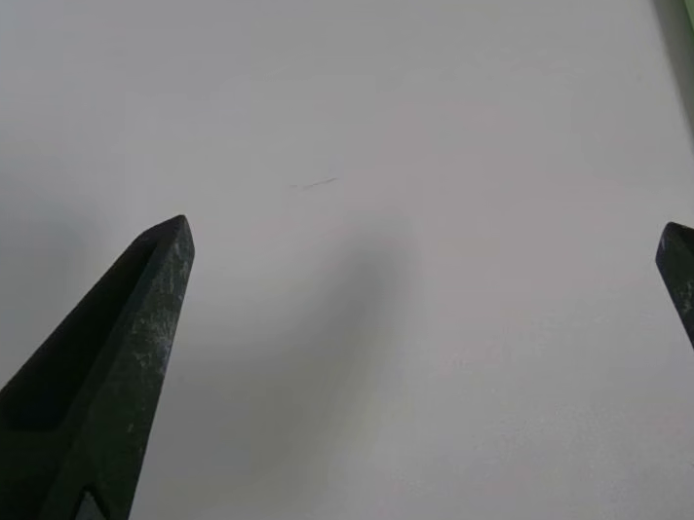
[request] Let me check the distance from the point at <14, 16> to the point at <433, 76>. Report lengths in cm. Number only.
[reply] 15.7
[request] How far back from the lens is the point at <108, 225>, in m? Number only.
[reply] 0.219
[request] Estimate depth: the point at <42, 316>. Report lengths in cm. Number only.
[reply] 21.2
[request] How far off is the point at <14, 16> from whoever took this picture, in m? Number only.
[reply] 0.237
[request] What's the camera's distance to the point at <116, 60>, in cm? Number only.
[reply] 23.3
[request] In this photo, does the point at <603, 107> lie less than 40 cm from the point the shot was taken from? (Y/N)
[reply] Y.
